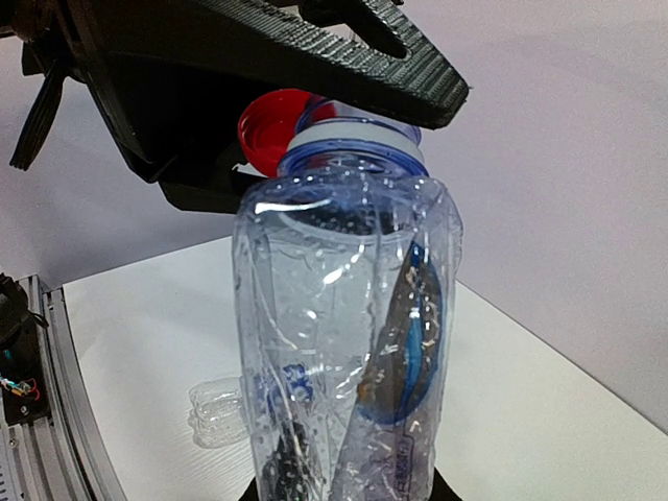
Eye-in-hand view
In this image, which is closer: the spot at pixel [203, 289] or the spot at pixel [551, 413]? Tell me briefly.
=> Should be the spot at pixel [551, 413].
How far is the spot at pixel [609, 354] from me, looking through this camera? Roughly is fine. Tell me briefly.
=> Looks like 21 inches.
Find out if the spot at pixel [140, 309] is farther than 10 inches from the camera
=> yep
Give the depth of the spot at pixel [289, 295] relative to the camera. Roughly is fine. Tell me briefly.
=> The camera is 2 inches from the spot at pixel [289, 295].
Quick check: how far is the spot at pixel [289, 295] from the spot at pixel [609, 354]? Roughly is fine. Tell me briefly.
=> Around 30 inches.
